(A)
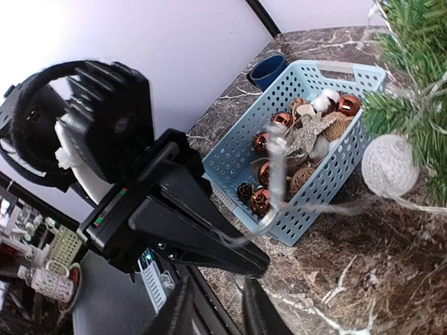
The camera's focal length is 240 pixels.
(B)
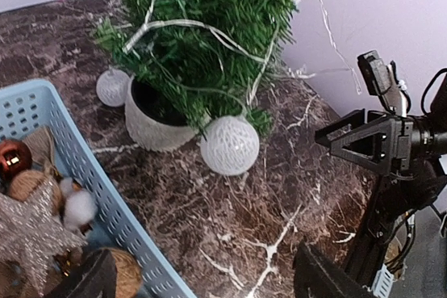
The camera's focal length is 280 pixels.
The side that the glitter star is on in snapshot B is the left.
